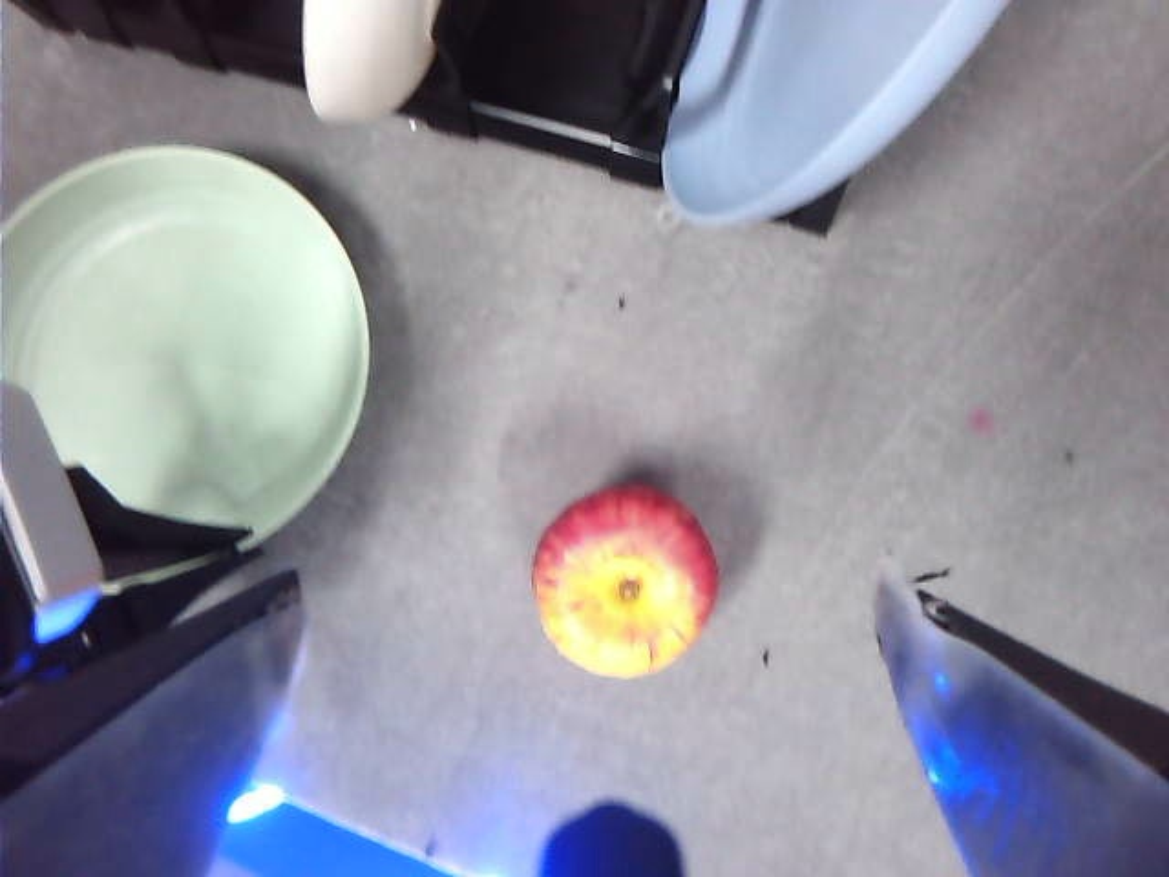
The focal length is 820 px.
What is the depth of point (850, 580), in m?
0.34
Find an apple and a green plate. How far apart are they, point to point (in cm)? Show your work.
Apple: at (627, 567), depth ≈ 29.6 cm
Green plate: at (189, 333), depth ≈ 38.6 cm
Gap in the image plane ≈ 22.3 cm
Depth gap = 38.6 - 29.6 = 9.0 cm
Distance = √(gap in the image plane² + depth gap²) = √(22.3² + 9.0²) = 24.0 cm
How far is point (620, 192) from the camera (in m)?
0.37
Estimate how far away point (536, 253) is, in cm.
37.4
